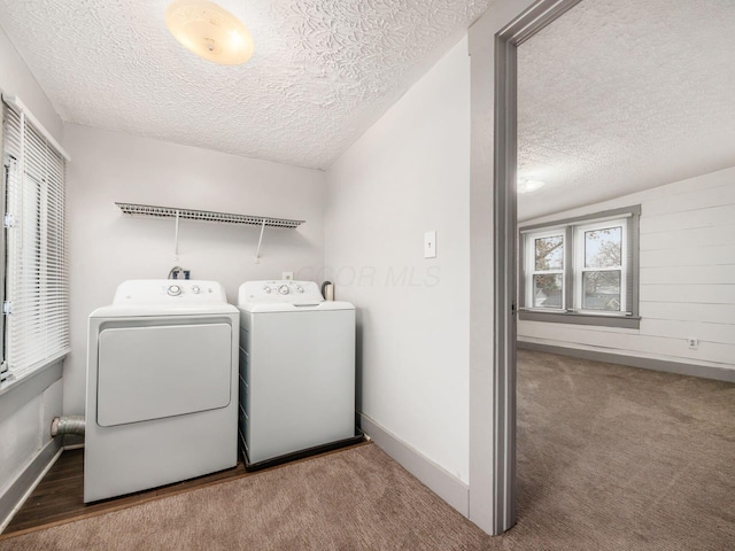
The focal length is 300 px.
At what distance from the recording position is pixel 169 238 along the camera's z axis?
235 centimetres

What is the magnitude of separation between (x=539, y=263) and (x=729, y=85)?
3685 mm

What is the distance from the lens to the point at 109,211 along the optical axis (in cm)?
218

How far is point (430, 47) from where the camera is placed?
144 centimetres

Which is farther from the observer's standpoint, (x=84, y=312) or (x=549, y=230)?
(x=549, y=230)

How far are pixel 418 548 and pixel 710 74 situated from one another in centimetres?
288

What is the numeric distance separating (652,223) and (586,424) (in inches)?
126

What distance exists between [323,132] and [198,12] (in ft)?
3.86

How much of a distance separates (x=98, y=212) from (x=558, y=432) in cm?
367

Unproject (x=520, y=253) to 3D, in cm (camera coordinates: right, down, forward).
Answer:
(281, -41, 547)

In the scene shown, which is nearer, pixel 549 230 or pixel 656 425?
pixel 656 425

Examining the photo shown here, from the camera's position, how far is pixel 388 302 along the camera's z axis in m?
1.95

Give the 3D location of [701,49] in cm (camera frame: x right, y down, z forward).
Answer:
(171, -116, 153)

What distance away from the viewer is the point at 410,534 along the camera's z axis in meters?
1.21

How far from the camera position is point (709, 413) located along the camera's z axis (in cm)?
247

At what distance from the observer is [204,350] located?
1.67 m

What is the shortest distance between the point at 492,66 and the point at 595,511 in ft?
6.57

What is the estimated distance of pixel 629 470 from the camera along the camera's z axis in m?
1.69

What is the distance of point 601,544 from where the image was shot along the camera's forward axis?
1.17 meters

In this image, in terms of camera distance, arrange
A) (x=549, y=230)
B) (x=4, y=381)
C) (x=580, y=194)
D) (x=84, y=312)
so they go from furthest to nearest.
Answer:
1. (x=549, y=230)
2. (x=580, y=194)
3. (x=84, y=312)
4. (x=4, y=381)

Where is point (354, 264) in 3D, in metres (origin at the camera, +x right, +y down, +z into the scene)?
(-0.11, -0.09, 2.41)

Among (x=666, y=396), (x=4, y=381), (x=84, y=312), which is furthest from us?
(x=666, y=396)

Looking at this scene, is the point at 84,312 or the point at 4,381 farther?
the point at 84,312
